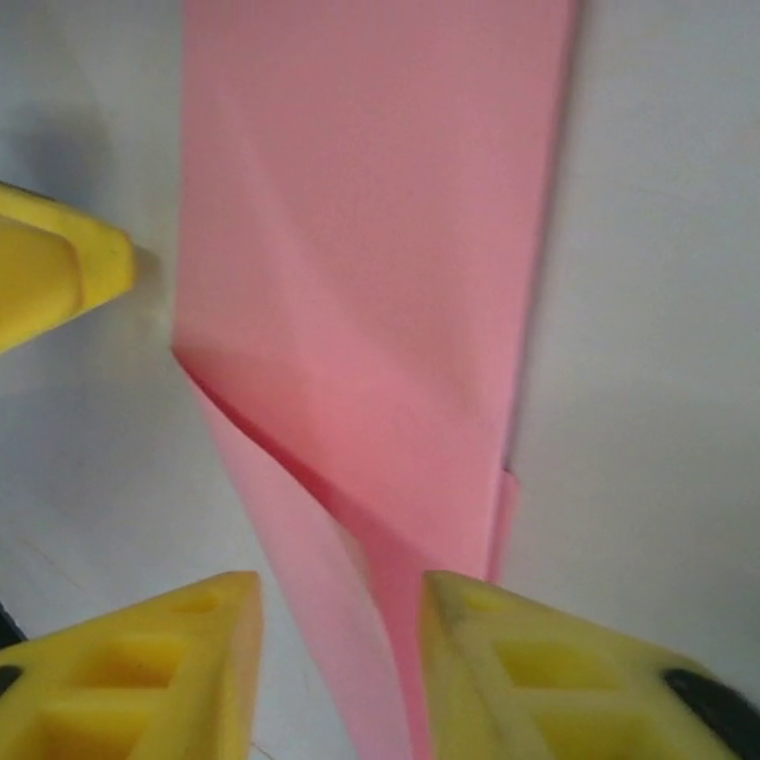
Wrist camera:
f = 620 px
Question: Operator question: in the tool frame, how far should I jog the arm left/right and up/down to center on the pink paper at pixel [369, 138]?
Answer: right by 0.2 inches, up by 2.4 inches

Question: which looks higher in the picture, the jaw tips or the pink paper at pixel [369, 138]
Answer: the pink paper at pixel [369, 138]

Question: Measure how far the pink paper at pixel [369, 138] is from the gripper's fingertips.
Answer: ~3.2 inches

